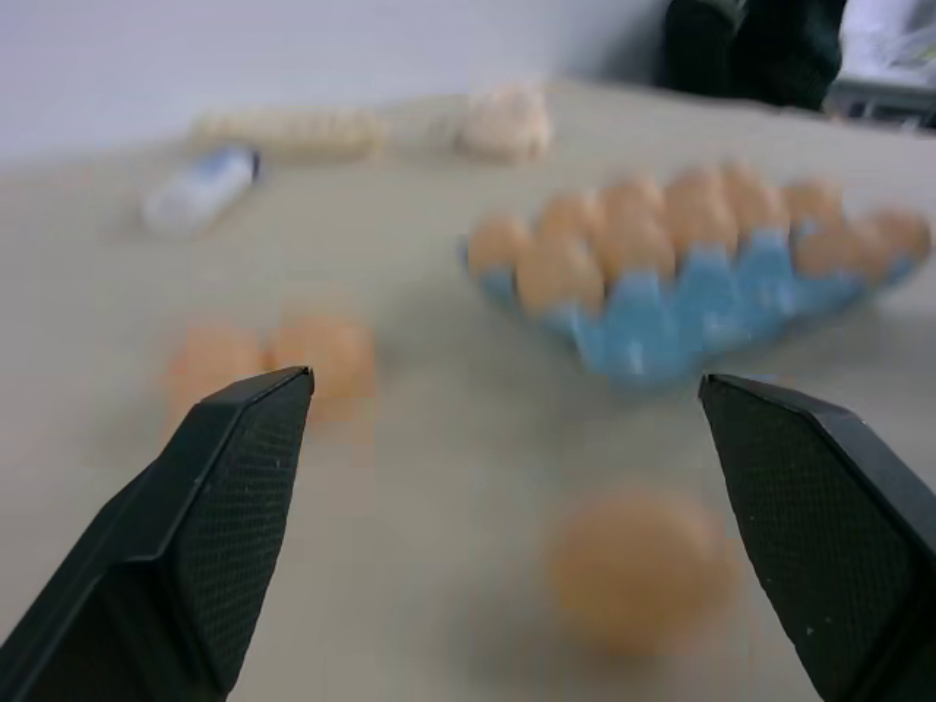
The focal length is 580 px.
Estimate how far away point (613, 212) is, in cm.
29.5
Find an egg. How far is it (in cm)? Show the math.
Position in the image: (557, 274)
Endpoints: (515, 278), (600, 274)
Size in the image = sqrt((600 - 515)^2 + (278 - 274)^2) = 85 px
True size: about 3.7 cm
Distance from the camera = focal length * true size / size in the image = 580 * 3.7 / 85 = 25.2 cm
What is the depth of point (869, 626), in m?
0.062
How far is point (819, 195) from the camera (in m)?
0.324
